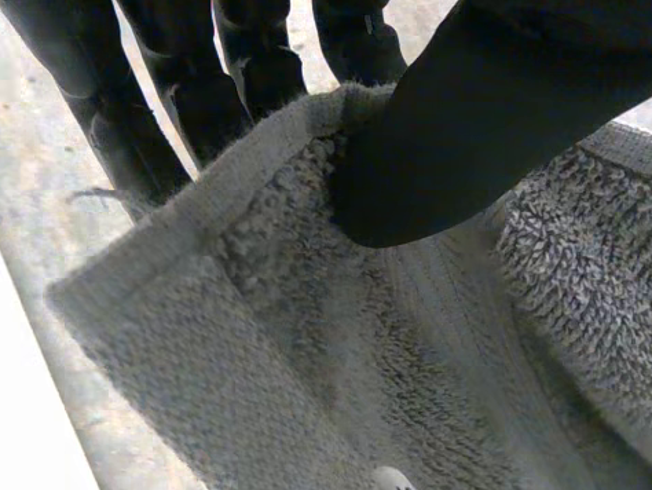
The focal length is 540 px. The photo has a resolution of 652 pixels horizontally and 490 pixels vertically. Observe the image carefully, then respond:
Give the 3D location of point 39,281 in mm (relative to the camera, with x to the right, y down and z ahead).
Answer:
(-360, 46, 675)

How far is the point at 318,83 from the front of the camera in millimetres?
677

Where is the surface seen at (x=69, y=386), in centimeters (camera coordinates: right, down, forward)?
(-32.7, 18.0, 68.1)

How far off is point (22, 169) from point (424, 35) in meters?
0.524

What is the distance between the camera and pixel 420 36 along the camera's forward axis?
677 millimetres

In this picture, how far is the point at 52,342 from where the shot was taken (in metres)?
0.678

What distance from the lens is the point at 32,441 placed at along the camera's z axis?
2.099 ft

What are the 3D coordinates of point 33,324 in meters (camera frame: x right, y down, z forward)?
(-0.367, 0.100, 0.674)

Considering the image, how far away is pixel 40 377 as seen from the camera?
66.3 centimetres

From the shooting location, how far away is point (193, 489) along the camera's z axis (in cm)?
69.6

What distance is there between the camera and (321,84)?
2.220ft

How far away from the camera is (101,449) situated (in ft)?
2.253

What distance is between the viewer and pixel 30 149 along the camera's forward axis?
0.666 meters
